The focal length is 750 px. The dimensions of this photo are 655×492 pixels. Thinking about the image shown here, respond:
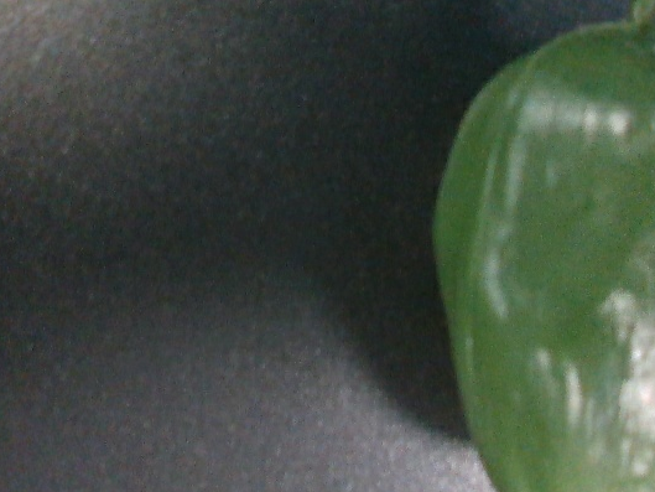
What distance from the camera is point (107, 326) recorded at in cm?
11.2

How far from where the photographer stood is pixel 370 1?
0.112 metres

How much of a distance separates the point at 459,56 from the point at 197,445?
0.069 meters

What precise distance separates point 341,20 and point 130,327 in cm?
5.5

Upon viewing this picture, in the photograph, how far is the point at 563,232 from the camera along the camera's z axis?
0.235ft

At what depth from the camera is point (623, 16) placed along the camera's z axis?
112 millimetres

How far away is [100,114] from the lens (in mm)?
112

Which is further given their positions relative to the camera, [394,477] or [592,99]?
[394,477]

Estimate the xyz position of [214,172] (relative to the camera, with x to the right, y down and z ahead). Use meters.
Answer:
(-0.017, -0.011, 0.112)

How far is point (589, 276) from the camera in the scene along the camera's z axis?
71mm

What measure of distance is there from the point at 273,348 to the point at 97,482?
0.107ft

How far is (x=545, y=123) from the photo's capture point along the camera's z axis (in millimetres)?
72

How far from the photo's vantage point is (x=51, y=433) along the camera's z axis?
11.2 cm

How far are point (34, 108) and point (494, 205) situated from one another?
2.87 inches

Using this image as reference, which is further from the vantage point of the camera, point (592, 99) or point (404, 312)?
point (404, 312)

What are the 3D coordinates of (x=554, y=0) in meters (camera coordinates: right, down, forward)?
(0.033, -0.036, 0.112)

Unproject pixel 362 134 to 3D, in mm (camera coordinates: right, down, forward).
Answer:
(5, -17, 112)

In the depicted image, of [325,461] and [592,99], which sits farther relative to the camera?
[325,461]

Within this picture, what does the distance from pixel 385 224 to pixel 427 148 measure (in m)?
0.013

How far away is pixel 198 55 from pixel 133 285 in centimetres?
3.6

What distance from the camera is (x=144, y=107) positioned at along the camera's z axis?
4.40 inches
